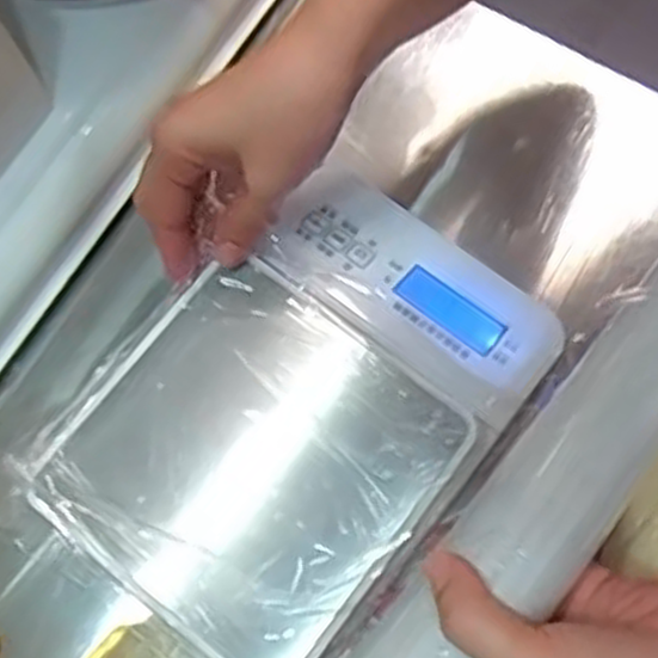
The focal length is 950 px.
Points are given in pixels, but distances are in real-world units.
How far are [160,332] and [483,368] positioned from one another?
0.151m

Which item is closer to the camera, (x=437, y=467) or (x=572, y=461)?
(x=572, y=461)

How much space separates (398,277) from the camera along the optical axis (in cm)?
46.5

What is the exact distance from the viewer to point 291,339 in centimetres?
44.1

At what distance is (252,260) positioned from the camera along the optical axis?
448 mm

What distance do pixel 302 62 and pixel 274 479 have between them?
0.582 feet

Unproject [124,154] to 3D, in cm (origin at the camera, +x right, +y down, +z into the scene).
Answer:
(-10.7, -9.2, 50.0)

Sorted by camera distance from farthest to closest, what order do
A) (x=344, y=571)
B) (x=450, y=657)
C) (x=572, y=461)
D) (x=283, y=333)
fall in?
(x=283, y=333) → (x=344, y=571) → (x=572, y=461) → (x=450, y=657)

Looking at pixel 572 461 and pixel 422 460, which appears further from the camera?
pixel 422 460

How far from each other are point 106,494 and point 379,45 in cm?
22.4

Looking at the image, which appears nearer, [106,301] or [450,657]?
[450,657]

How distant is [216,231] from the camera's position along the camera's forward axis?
17.15 inches

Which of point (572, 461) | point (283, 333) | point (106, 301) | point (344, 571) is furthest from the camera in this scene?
point (106, 301)

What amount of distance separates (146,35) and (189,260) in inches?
5.25

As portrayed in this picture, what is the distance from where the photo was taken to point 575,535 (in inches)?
13.69

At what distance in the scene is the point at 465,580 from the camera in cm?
32.2

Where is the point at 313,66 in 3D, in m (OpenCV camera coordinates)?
(-0.006, -0.107, 0.382)

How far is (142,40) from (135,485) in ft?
0.754

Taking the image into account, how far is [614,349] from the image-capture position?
37.9cm

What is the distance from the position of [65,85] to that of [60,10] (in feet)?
0.145

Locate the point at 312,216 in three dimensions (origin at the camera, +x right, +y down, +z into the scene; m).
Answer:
(-0.008, -0.056, 0.474)

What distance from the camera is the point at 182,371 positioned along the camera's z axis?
0.436 m

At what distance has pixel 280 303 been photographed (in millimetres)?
445
